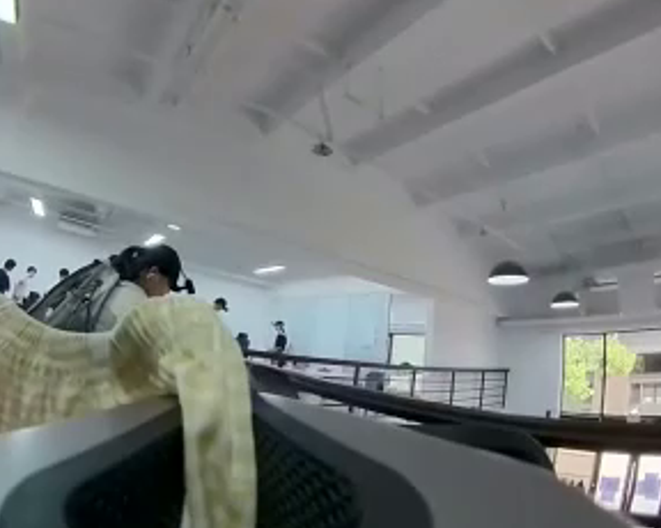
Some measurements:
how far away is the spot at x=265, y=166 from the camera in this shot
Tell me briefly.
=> About 14 feet from the camera.
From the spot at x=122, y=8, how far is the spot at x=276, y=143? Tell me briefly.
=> It comes to 8 feet.
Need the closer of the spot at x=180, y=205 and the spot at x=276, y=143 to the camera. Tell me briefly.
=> Looks like the spot at x=180, y=205.
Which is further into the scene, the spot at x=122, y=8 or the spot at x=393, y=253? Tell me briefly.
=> The spot at x=393, y=253 is deeper.
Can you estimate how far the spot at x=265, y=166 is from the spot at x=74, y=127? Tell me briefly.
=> About 8 feet.
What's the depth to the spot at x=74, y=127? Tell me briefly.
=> Estimated at 9 feet.
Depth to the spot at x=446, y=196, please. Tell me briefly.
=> Roughly 17 feet from the viewpoint.
